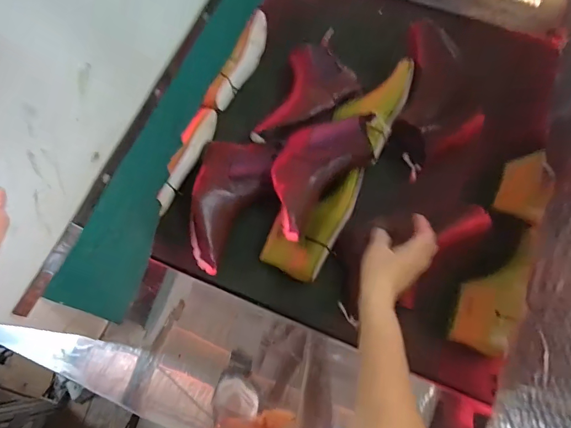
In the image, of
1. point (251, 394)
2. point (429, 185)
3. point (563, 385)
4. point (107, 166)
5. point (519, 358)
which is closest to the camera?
point (107, 166)

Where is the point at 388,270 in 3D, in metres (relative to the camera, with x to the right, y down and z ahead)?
(0.120, 0.069, 0.498)

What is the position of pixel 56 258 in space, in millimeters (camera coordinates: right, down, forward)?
(-246, 48, 388)

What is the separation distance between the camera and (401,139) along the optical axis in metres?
0.856

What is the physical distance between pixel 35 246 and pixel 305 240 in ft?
1.445

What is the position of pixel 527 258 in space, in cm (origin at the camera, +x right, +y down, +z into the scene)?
(36.4, 7.0, 66.6)

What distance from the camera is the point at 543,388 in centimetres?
51.6

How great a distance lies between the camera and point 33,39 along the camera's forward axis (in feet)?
0.913

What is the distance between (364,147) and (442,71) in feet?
0.972

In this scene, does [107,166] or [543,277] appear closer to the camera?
[107,166]

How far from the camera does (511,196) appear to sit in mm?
768

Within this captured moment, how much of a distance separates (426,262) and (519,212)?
1.012 ft

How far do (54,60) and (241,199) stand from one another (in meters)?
0.448

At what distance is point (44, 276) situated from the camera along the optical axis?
1.238ft

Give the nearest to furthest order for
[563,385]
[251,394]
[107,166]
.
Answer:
1. [107,166]
2. [563,385]
3. [251,394]

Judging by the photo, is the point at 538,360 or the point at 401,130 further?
the point at 401,130

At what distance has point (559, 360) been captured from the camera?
20.28 inches

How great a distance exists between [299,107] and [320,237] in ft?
0.869

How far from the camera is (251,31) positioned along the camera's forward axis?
31.27 inches

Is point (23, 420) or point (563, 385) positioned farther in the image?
point (23, 420)

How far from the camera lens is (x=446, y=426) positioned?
67.6 centimetres

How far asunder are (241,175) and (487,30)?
1.932 ft

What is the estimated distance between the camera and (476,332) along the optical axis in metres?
0.679
